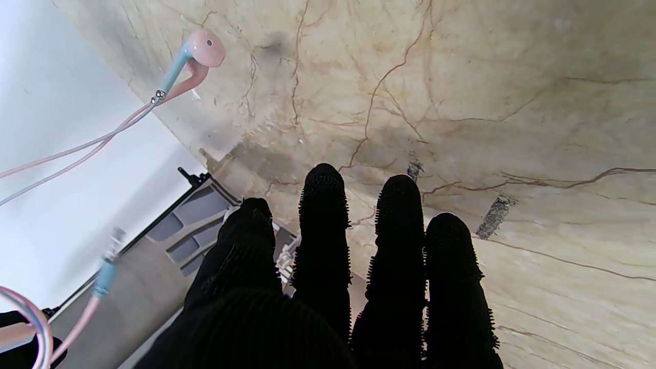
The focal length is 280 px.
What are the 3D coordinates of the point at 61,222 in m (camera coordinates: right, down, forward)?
(-1.211, 0.133, 1.297)

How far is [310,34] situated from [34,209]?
166.1 centimetres

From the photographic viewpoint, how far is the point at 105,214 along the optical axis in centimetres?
139.9

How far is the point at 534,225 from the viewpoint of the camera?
0.15 m

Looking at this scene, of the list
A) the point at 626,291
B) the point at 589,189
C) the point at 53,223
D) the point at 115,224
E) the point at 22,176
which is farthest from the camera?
the point at 115,224

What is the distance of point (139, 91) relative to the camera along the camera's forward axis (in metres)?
0.62

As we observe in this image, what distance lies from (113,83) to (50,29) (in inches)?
10.24

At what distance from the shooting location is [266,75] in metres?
0.22

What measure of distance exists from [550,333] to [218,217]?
88.0cm

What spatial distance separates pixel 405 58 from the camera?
0.13m

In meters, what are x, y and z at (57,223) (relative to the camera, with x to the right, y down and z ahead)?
(-1.224, 0.134, 1.287)

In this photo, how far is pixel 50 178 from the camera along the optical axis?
122.5cm

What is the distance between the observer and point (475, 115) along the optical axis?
12.4 centimetres

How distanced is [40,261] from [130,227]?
386 mm

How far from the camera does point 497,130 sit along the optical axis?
0.401 ft

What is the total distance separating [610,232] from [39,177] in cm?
172.8

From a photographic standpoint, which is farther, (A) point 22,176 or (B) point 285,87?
(A) point 22,176

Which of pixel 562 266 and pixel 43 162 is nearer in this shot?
pixel 562 266

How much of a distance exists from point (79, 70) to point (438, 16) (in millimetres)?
1571

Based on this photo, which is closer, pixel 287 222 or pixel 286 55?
pixel 286 55

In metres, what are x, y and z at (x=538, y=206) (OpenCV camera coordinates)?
(0.108, 0.006, 0.138)

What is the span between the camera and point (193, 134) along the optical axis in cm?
58.0

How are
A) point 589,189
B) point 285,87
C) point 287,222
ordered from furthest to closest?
1. point 287,222
2. point 285,87
3. point 589,189
